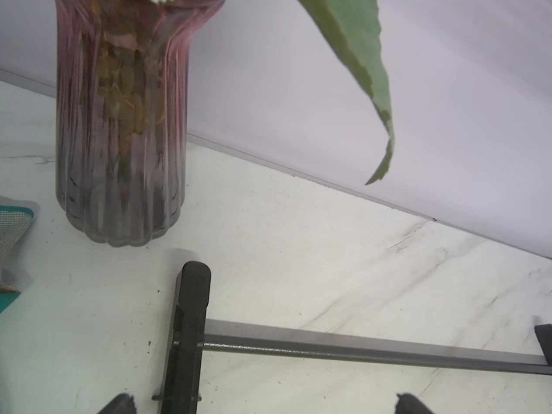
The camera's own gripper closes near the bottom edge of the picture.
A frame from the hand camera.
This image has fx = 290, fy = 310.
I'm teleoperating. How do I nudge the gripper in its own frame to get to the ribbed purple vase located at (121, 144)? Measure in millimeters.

left 91, up 57 and forward 127

